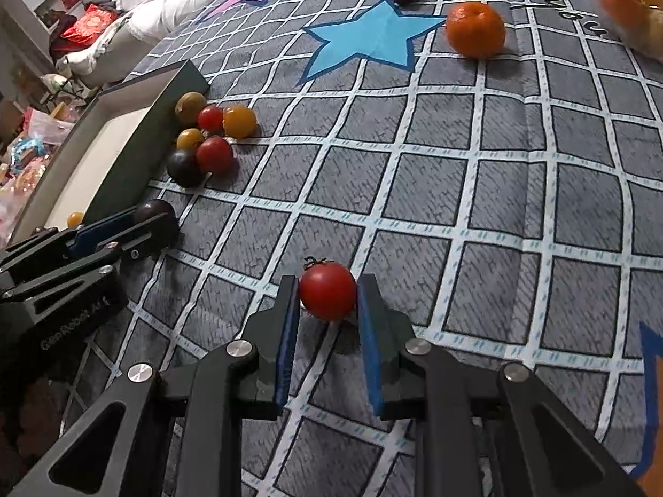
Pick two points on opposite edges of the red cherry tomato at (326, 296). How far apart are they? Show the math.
True span ≈ 2.2 cm
Endpoints: (323, 320), (332, 260)
Span in pixels = √((332 − 323)² + (320 − 260)²) = 61 px
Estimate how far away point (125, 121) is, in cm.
31.9
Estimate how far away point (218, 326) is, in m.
0.144
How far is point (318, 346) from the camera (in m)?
0.123
